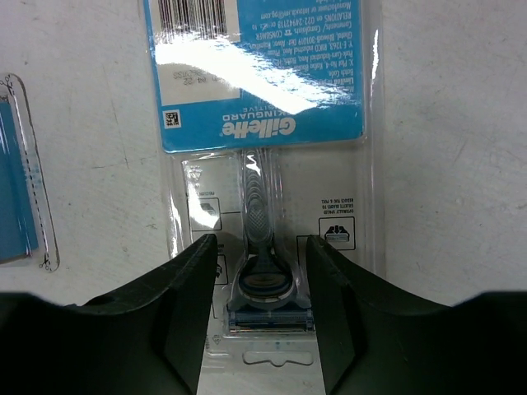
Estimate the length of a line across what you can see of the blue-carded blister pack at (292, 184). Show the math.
Physical span ~ 10.3 cm
Edge pixels: (163, 187), (381, 182)
Span in the image = sqrt((381 - 163)**2 + (187 - 182)**2) = 218 px
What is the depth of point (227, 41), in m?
0.121
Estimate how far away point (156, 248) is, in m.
0.165
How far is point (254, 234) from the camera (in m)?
0.147
